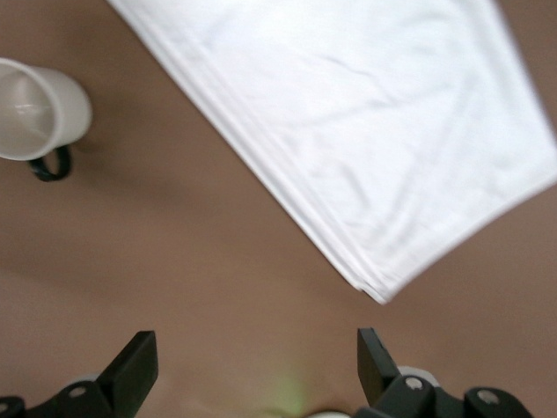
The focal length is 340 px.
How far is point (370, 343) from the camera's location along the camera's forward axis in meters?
0.132

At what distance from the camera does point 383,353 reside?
0.407ft

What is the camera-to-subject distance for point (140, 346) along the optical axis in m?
0.133

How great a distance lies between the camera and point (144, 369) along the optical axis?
0.135 metres

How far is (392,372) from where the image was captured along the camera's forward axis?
114mm

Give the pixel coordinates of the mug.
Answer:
[33,107]
